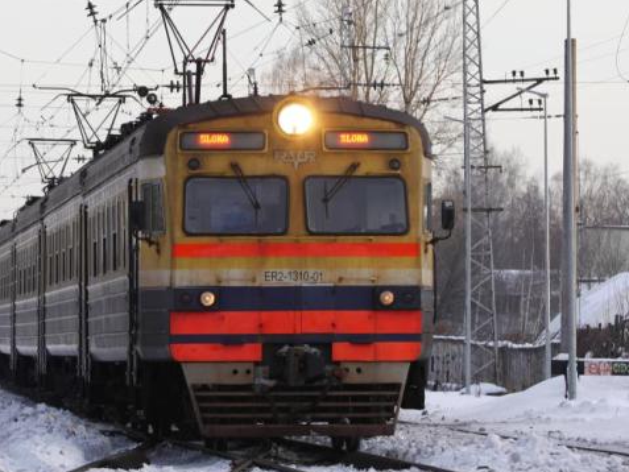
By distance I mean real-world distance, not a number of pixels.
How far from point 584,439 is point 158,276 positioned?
6.95 meters

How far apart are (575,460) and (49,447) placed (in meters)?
5.70

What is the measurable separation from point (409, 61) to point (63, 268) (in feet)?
85.8

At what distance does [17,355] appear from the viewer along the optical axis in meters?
31.8

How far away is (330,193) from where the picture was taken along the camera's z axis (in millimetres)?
16872

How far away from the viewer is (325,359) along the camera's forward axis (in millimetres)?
16382

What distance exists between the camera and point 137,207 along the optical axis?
54.7 ft

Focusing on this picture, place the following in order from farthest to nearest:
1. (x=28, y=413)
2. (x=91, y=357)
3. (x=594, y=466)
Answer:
(x=28, y=413), (x=91, y=357), (x=594, y=466)

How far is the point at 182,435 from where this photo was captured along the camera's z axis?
64.7ft

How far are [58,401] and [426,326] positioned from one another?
12.3m

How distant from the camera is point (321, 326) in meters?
16.4

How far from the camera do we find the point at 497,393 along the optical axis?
3599 cm

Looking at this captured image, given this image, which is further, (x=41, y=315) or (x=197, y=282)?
(x=41, y=315)

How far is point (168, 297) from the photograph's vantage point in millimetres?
16327

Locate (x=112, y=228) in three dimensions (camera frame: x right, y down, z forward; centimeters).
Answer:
(-222, -8, 1911)

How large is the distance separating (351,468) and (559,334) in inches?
1316

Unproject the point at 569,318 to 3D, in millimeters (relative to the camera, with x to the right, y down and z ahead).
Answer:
(3987, 1291, 27446)

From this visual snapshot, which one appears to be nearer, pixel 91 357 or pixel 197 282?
pixel 197 282

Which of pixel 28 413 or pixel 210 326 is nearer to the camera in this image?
pixel 210 326

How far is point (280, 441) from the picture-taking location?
1996 cm

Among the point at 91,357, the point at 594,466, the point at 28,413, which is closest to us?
the point at 594,466

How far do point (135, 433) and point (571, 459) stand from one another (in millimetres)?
6933

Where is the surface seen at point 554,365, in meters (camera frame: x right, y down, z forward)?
(4.45, 2.41, 32.47)
